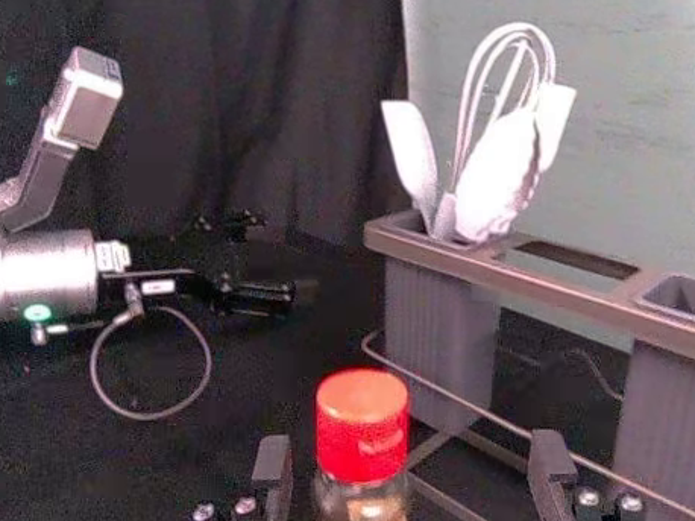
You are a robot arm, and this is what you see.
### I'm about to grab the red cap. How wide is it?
2.8 centimetres

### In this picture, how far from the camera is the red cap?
18.5 centimetres

